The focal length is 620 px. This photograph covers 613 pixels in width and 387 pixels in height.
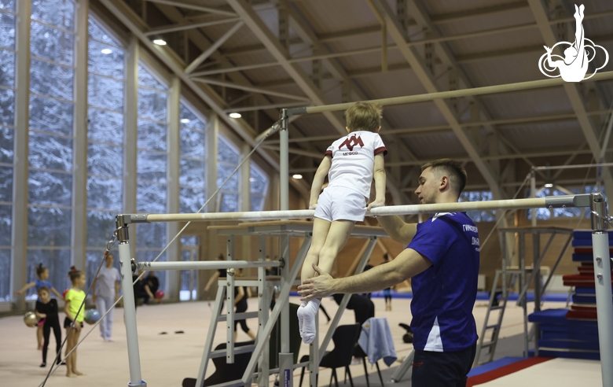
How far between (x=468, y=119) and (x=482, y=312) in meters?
7.32

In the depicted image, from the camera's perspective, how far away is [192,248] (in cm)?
2397

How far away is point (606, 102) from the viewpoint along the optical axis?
61.9ft

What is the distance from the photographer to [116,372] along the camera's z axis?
27.7 ft

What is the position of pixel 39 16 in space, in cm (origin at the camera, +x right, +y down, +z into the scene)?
(-794, -525, 1855)

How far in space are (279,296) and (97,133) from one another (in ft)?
54.9

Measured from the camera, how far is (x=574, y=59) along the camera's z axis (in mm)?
11703

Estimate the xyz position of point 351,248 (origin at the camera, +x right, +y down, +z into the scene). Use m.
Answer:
(2.10, 2.57, 28.94)

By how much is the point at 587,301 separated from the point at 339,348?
346 cm

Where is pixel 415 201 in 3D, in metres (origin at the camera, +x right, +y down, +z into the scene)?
(4.59, 0.35, 26.27)

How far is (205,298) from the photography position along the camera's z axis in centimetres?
2408

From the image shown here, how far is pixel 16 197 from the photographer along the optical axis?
17.4 meters

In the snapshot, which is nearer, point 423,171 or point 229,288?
point 423,171

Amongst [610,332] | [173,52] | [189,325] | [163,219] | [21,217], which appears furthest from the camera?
[173,52]

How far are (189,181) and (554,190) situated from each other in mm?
14037

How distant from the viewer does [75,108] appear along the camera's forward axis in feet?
63.3

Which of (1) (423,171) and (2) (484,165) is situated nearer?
(1) (423,171)

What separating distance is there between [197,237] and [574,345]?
1774 cm

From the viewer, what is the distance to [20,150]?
1741 cm

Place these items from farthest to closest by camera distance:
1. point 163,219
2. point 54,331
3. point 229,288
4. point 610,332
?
point 54,331 → point 229,288 → point 163,219 → point 610,332

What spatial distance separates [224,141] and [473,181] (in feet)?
33.9

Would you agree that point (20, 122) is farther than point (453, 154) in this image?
No

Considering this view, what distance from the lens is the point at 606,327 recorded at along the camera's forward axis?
2961 mm
